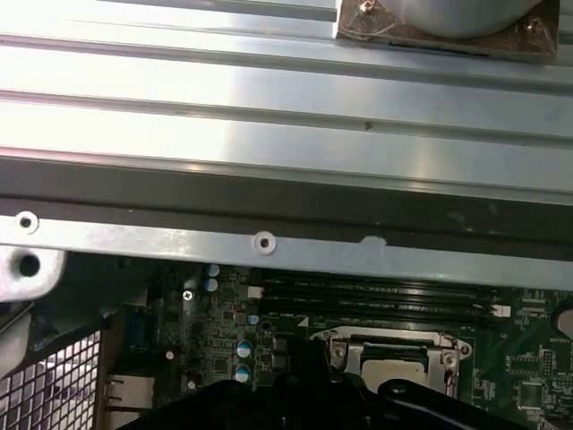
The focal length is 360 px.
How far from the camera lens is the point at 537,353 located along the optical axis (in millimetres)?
224

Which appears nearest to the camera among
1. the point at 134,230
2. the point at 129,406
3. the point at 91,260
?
the point at 134,230

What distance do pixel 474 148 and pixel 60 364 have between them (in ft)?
0.916

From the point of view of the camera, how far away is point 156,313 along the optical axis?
0.218 meters

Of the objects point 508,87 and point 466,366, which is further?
point 508,87

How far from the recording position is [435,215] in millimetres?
74

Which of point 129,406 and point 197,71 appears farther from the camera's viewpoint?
point 197,71

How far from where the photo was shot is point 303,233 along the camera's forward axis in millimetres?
75

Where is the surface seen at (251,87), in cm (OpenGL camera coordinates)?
(-2.4, 9.3, -25.1)

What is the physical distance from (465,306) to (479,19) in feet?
0.628

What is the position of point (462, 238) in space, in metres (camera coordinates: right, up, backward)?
(0.038, -0.004, -0.076)

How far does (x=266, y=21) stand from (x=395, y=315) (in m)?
0.222

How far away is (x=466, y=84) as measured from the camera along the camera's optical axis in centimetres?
25.9

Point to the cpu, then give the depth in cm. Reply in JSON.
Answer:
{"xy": [394, 365], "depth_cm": 21.3}

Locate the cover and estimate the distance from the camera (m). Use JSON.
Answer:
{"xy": [391, 340], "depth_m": 0.219}

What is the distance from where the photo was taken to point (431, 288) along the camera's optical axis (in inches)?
8.75

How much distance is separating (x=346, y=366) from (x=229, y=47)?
22.8 centimetres

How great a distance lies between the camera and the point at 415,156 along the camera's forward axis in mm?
254

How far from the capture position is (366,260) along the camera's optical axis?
0.246 ft
